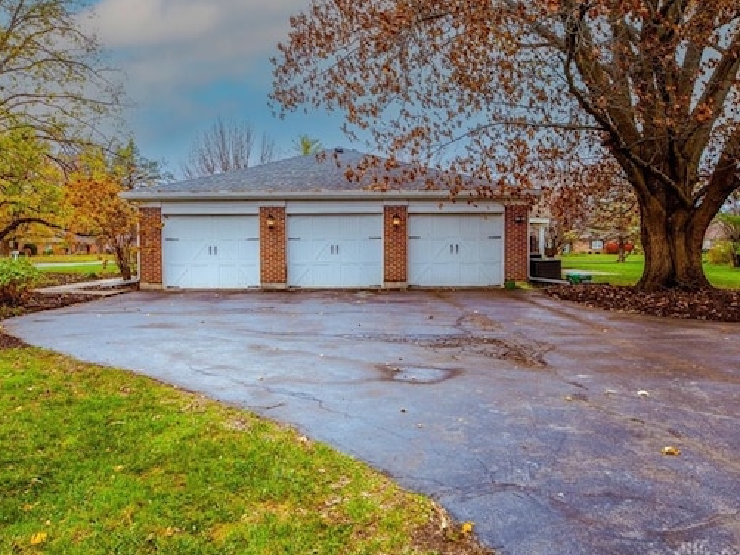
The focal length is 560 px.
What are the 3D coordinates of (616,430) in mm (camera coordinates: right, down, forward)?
(1677, 1038, 3833)

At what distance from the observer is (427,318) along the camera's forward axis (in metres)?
9.42

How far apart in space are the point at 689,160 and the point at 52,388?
11.8 meters

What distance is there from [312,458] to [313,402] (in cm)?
119

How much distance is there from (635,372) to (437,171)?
1039cm

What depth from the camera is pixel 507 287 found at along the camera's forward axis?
14.7 m

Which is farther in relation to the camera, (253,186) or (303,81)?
(253,186)

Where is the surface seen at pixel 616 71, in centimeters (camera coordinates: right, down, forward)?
(430, -360, 972)

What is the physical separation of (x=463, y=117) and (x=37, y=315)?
27.4ft

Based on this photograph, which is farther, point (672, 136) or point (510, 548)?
point (672, 136)

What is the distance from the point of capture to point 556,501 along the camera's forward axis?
2.83 m

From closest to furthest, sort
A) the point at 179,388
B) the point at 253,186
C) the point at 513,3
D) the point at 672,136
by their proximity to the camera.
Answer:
the point at 179,388 < the point at 513,3 < the point at 672,136 < the point at 253,186

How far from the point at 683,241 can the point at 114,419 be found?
1129 centimetres

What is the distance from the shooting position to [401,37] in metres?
8.87

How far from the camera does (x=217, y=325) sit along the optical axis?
28.5ft

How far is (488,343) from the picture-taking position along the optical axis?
708 centimetres

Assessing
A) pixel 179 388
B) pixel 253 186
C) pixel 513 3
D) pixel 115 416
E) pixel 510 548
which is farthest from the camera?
pixel 253 186

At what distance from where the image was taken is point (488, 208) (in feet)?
48.5

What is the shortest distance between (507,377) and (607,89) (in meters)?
6.99

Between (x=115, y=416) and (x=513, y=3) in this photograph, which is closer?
(x=115, y=416)

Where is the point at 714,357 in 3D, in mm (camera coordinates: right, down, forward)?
(3775, 880, 6184)

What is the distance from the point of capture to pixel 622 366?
576 cm

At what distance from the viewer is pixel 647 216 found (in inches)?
465
